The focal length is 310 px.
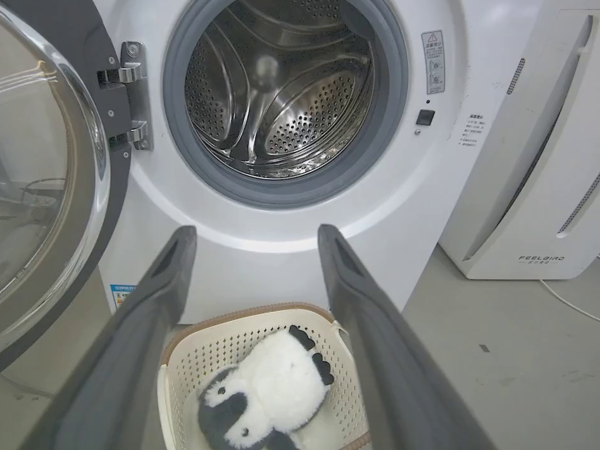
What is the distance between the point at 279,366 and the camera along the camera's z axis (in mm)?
492

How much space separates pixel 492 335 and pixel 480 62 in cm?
64.8

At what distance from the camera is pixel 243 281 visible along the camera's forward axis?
1.901ft

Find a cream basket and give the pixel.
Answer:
(176, 376)

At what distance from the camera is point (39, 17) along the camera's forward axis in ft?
0.751

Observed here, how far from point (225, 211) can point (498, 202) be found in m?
0.709

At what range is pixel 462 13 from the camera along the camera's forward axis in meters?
0.385

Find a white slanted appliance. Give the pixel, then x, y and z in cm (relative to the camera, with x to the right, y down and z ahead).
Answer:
[557, 154], at (55.7, -15.4, 71.0)

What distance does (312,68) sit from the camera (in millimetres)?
735

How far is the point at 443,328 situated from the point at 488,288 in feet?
0.816

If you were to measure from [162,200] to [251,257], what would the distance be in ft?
0.596

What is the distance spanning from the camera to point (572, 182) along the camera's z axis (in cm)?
75.9

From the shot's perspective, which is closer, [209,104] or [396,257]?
[396,257]

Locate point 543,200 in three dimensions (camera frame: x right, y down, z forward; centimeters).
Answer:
(57.5, -5.8, 78.4)

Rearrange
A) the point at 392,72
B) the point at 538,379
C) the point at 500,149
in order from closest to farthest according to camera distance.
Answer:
the point at 392,72 < the point at 538,379 < the point at 500,149

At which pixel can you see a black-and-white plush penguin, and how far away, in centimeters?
[266,388], 47.1 centimeters

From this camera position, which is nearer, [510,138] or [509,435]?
[509,435]

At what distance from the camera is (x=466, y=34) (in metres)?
0.399

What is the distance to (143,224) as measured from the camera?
0.479 metres

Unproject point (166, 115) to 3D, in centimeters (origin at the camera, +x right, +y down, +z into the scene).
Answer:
(-18.8, -15.4, 41.0)
